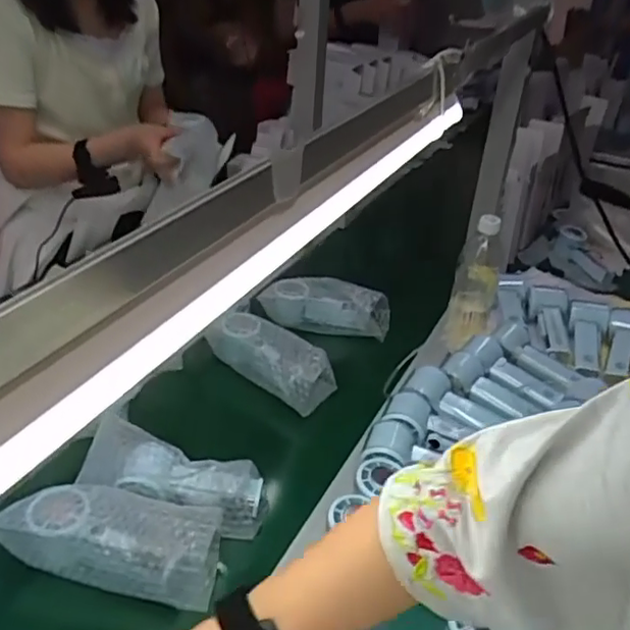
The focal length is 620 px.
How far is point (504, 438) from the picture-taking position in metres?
0.337

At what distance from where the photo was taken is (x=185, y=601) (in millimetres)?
582

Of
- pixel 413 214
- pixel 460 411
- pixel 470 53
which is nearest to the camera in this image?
pixel 470 53

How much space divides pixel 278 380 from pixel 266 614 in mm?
483

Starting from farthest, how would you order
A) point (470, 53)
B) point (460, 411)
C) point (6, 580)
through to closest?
point (460, 411) → point (6, 580) → point (470, 53)

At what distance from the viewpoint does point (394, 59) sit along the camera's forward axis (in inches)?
60.73

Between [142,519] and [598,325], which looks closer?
[142,519]

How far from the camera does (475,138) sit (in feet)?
2.729

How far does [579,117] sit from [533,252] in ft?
1.166

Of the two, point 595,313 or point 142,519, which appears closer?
point 142,519

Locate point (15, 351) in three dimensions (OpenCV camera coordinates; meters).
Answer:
(-0.165, 0.020, 0.347)

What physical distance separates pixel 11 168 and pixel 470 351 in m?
0.812

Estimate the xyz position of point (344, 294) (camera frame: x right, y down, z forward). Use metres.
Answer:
(0.046, -0.033, 0.987)

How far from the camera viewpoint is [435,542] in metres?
0.339

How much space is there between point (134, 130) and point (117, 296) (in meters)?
0.634

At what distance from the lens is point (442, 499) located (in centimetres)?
33.9

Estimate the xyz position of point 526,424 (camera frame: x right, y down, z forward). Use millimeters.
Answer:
(116, 60, 339)

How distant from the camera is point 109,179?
3.303ft

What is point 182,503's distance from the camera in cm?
63.9

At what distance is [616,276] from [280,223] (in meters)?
1.006

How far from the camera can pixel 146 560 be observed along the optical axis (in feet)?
1.890

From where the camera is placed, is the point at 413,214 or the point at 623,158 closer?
the point at 413,214

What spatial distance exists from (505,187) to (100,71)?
71.4 cm
